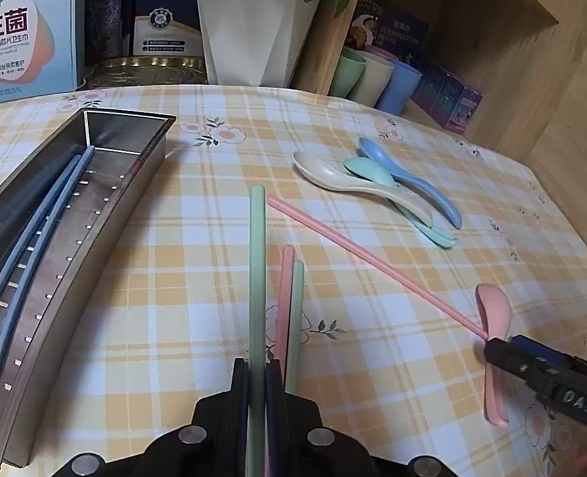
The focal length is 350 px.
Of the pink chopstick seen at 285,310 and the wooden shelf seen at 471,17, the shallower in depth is the pink chopstick.
